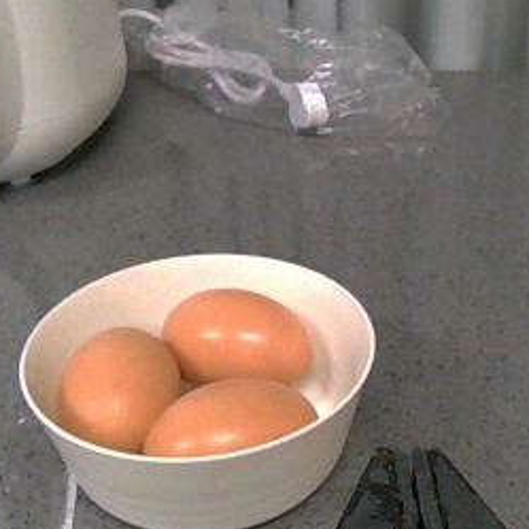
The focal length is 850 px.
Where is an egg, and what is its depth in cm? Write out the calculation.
Position in the image: (234, 415)
Edge pixels: (150, 433), (305, 399)
Apparent span = sqrt((305 - 150)^2 + (433 - 399)^2) = 159 px
Actual span ≈ 5.0 cm
Depth = focal length * actual span / apparent span = 850 * 5.0 / 159 = 26.7 cm
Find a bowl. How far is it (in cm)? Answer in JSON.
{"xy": [224, 493], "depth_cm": 25.1}
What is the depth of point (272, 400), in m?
0.265
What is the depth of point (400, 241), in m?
0.447
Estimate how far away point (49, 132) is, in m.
0.484
